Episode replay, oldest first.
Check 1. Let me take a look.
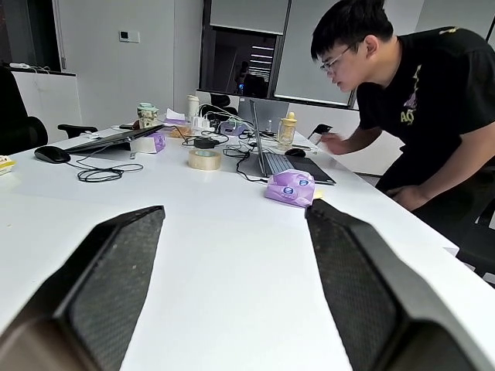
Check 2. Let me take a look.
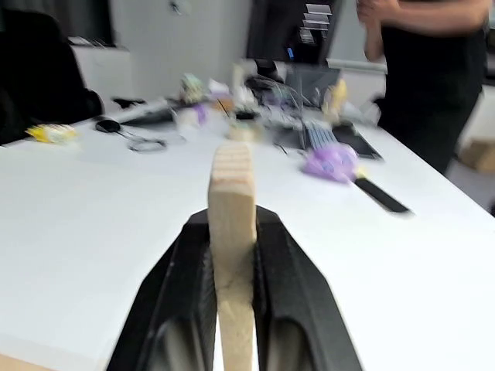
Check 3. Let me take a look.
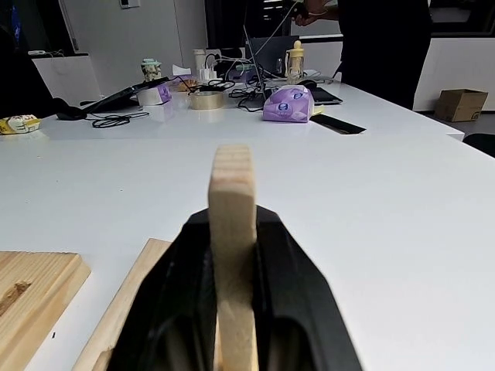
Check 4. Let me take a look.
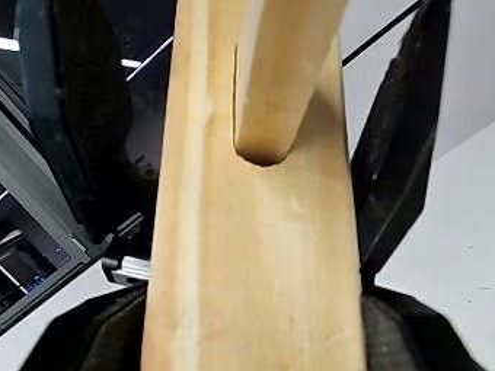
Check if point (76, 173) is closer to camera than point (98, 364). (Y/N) N.
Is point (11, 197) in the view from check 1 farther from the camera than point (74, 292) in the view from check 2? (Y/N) Y.
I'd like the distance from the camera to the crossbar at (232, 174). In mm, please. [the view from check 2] About 64 millimeters.
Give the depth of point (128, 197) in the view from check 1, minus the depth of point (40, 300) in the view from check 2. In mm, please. 275 millimeters.
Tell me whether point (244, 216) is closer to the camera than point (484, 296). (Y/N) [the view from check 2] Y.
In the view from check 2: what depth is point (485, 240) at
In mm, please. About 413 millimeters.
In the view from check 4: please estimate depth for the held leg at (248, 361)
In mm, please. About 68 millimeters.
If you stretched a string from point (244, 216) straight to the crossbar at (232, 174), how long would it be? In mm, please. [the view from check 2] About 12 millimeters.
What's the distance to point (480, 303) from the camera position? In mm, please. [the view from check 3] About 150 millimeters.
